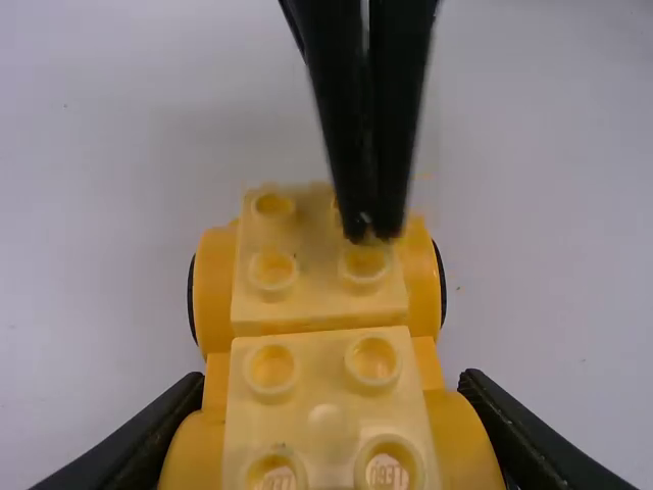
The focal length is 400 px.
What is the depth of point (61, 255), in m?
0.130
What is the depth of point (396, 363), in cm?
6.6
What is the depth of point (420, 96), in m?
0.061
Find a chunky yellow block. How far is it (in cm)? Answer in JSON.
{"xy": [328, 407], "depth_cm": 6.3}
